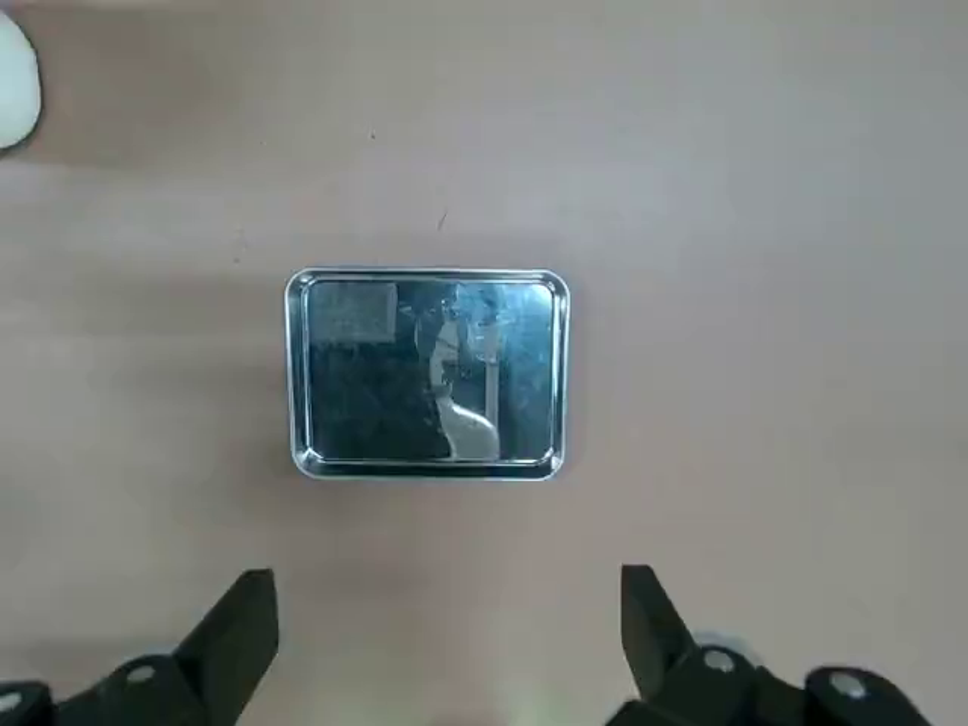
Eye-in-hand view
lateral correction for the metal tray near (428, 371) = Left
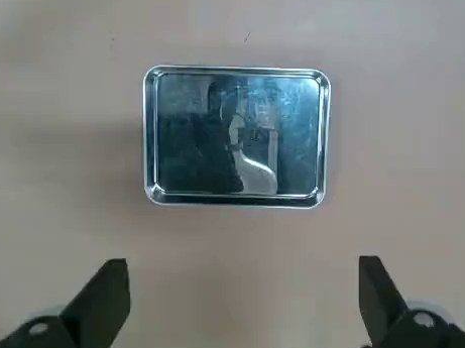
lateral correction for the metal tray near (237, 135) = Left
